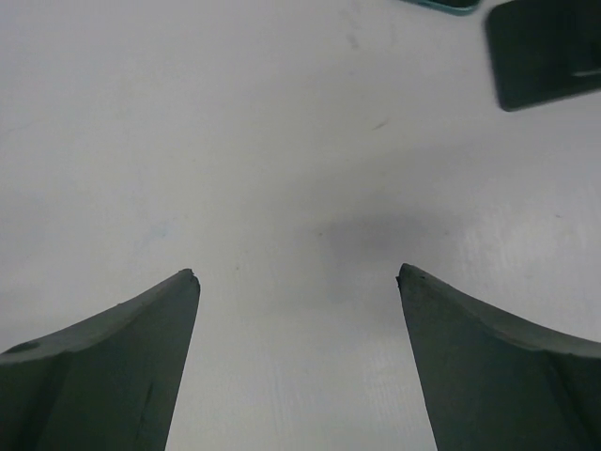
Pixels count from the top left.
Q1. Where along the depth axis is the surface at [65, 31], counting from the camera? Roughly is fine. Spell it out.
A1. thirty-six centimetres

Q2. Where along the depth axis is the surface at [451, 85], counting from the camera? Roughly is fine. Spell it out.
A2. twenty-five centimetres

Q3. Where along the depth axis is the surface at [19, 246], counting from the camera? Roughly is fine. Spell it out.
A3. thirty-eight centimetres

